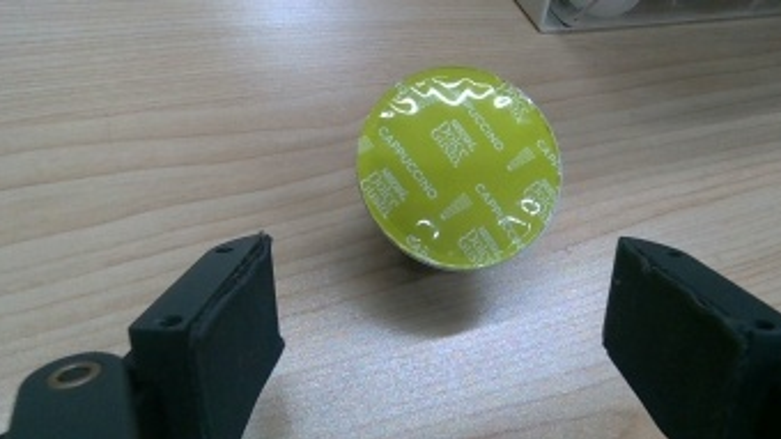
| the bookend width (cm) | not in view |
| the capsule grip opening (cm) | 5 |
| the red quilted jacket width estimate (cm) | not in view |
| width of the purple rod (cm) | not visible |
